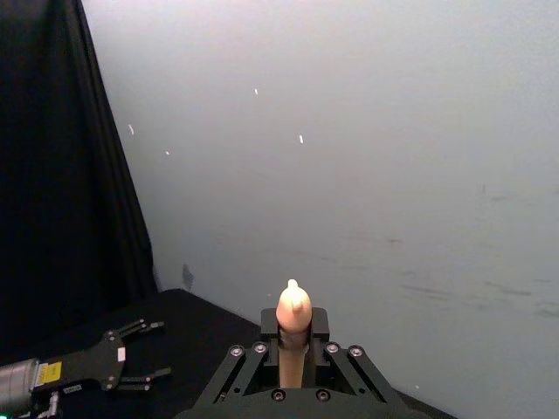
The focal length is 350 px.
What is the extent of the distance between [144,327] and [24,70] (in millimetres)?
797

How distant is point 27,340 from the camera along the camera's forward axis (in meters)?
0.88

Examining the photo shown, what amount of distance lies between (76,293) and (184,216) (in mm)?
425

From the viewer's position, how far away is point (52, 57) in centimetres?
90.8

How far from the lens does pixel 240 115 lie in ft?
1.91

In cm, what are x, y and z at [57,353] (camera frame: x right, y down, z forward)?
(-47.6, 31.0, 73.6)

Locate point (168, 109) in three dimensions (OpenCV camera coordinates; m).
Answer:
(-0.241, -0.221, 0.756)

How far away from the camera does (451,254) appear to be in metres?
0.38

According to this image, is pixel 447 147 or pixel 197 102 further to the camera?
pixel 197 102

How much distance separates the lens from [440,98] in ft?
1.13

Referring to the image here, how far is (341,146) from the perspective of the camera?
44.9 centimetres

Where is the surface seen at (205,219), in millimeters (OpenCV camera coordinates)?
(-157, 22, 757)

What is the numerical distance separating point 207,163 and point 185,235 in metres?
0.24

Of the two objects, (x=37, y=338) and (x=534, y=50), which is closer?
(x=534, y=50)

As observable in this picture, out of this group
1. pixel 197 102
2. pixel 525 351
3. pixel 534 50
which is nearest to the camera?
pixel 534 50

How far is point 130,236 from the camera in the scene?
1009 millimetres

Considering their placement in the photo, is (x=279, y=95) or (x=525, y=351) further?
(x=279, y=95)

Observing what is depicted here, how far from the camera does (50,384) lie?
1.275 ft

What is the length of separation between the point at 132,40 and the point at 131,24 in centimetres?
3.5

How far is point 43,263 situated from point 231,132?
2.205 feet

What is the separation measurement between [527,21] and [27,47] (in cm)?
106.1

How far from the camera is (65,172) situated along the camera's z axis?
3.059 feet

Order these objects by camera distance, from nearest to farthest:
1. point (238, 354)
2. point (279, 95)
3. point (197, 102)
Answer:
point (238, 354) → point (279, 95) → point (197, 102)
